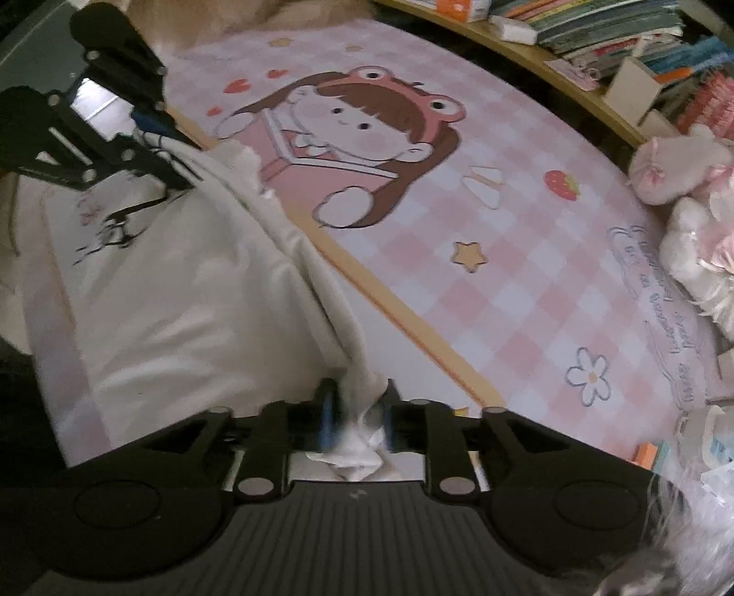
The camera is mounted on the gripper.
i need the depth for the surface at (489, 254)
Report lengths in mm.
Approximately 233mm.
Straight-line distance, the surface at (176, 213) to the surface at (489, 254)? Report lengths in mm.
Approximately 209mm.
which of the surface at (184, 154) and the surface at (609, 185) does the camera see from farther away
The surface at (609, 185).
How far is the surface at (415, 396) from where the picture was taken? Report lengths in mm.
Approximately 197mm.
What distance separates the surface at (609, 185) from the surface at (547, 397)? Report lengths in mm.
Approximately 244mm.
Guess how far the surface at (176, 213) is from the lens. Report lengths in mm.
Approximately 170mm.
